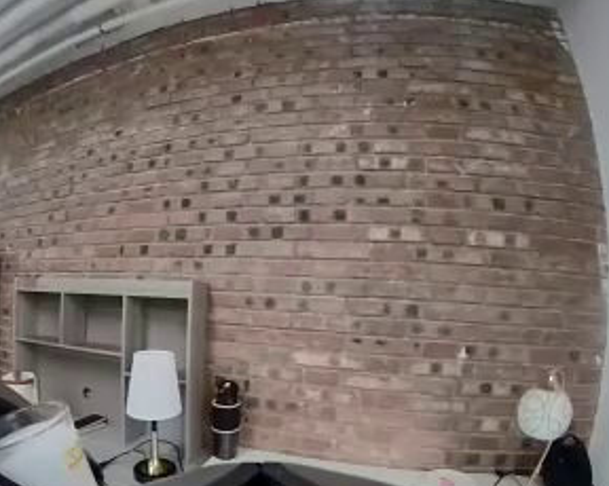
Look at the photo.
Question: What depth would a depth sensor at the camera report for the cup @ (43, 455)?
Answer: About 9.1 cm.

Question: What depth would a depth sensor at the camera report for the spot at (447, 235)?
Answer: About 98.5 cm.

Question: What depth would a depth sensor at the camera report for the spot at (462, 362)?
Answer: About 90.6 cm.

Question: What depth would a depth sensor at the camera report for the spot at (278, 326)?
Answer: About 100.4 cm.

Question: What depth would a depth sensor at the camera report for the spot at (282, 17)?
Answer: About 123.0 cm.

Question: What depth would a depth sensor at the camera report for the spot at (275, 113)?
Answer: About 114.4 cm.

